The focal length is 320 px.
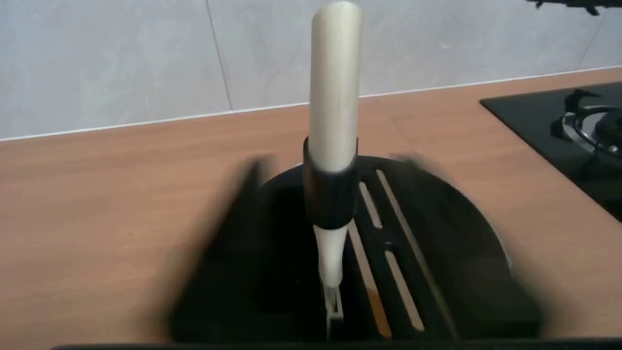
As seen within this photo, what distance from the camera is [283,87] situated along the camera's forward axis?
0.692m

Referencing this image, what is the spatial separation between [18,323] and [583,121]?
928 millimetres

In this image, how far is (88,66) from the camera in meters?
0.599

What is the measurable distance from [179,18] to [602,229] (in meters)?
0.751

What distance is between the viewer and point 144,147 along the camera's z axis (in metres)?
0.570

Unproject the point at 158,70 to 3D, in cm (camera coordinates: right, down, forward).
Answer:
(-30.2, -21.7, 62.5)

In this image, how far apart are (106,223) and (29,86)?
1.315ft

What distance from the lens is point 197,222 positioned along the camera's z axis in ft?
1.423

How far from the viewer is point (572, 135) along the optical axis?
58.3 centimetres

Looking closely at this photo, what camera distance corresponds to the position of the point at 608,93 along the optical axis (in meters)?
0.717

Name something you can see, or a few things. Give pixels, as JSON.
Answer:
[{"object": "cream handle", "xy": [333, 78]}]

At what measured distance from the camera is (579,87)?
745 millimetres

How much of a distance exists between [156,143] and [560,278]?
64.6 cm

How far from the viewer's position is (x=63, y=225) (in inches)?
16.94

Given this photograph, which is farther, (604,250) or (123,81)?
(123,81)

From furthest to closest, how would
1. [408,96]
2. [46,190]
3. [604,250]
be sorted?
[408,96]
[46,190]
[604,250]

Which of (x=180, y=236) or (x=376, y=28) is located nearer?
(x=180, y=236)

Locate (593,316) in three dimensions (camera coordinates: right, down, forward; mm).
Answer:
(308, 149, 337)
